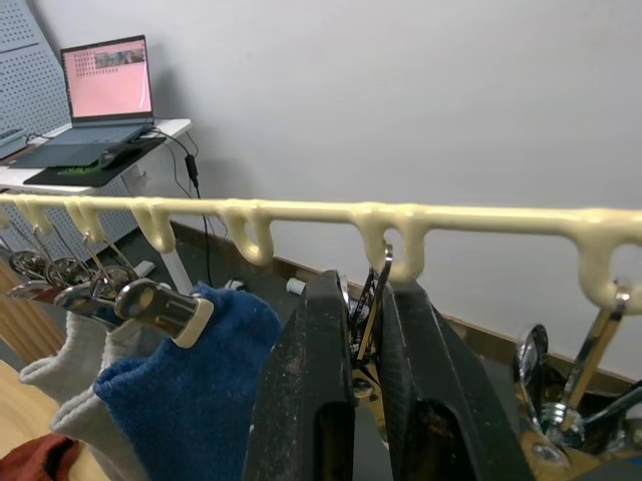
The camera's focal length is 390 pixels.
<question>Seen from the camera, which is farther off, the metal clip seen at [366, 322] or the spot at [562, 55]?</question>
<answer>spot at [562, 55]</answer>
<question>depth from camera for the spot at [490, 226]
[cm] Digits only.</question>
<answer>6.4</answer>
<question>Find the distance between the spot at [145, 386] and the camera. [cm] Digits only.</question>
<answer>12.5</answer>
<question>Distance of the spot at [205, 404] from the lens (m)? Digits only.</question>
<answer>0.132</answer>
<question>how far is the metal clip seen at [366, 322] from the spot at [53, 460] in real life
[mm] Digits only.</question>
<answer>365</answer>
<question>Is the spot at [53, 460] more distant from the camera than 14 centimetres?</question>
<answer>yep</answer>
